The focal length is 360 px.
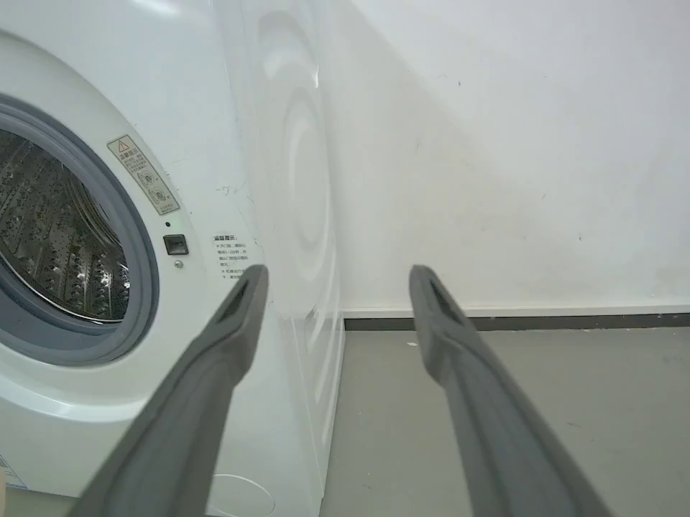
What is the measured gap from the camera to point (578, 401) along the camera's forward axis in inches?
28.26

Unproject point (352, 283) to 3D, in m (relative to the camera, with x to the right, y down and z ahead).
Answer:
(0.017, 0.066, 0.925)

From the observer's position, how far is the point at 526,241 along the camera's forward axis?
83.2 cm

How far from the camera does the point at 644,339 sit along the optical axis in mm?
851

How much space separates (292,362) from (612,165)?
778 mm

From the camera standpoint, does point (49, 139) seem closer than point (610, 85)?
Yes

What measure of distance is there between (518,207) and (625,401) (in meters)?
0.443

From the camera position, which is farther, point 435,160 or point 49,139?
point 435,160

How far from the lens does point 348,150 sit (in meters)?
0.788

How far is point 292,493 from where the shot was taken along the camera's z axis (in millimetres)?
493

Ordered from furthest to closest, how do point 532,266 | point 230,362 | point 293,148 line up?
point 532,266
point 293,148
point 230,362

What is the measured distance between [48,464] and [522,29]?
1128 millimetres

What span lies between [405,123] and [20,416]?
2.755 feet

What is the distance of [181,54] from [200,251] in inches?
7.04

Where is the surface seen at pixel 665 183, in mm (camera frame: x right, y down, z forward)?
(684, -160, 758)

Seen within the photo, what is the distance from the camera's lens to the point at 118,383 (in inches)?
18.10

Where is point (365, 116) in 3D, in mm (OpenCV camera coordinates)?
(42, -304, 756)

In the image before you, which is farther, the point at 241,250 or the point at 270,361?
the point at 270,361

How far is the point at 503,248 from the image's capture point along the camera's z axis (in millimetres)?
842

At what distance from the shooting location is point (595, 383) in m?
0.753

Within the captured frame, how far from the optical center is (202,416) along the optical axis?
6.6 cm

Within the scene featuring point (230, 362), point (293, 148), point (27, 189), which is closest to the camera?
point (230, 362)

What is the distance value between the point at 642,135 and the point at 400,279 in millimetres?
586
